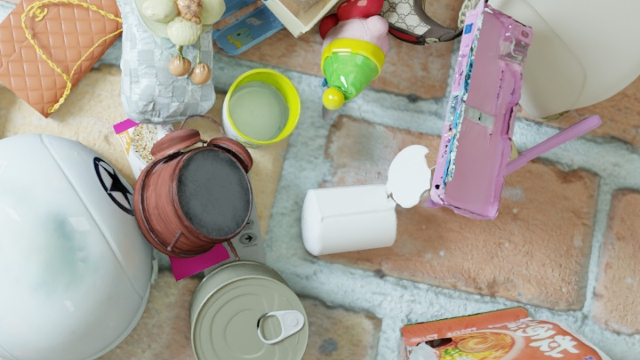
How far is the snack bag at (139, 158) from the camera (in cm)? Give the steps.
Edge pixels: (128, 118), (193, 275)
Physical size ~ 19.6 cm
Apparent size = sqrt((193 - 128)**2 + (275 - 118)**2) = 170 px
Focal length ~ 820 px
Distance from the camera = focal length * physical size / apparent size = 820 * 19.6 / 170 = 94.5 cm
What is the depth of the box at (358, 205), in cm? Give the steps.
Edge pixels: (301, 238), (431, 181)
Physical size ~ 16.0 cm
Apparent size = sqrt((431 - 301)**2 + (238 - 181)**2) = 142 px
Distance from the camera = focal length * physical size / apparent size = 820 * 16.0 / 142 = 92.4 cm
